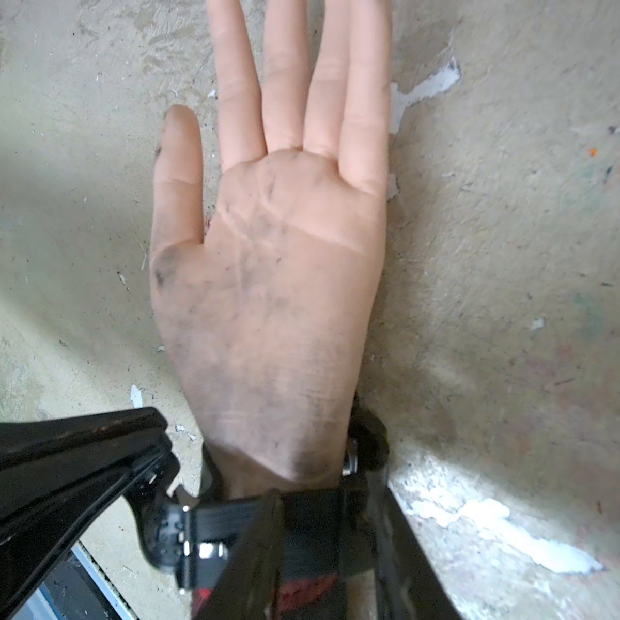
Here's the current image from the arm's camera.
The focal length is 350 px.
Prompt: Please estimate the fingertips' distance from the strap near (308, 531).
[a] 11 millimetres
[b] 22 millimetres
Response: a

